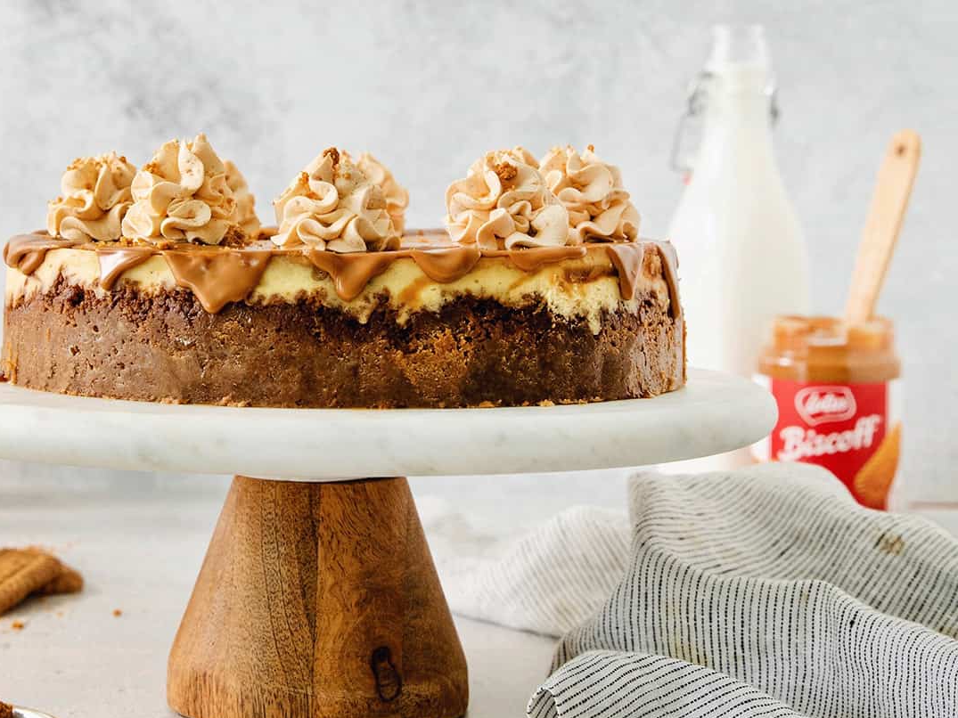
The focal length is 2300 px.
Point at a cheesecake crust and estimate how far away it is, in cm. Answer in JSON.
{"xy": [336, 354], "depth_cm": 80.3}
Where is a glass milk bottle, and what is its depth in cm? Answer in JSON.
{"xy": [736, 214], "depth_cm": 118.2}
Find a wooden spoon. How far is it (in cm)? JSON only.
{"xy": [883, 224], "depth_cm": 117.5}
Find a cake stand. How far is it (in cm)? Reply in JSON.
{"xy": [313, 520], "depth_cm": 85.6}
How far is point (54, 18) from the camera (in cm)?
130.9
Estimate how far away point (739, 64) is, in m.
1.184
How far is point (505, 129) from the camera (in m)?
1.313
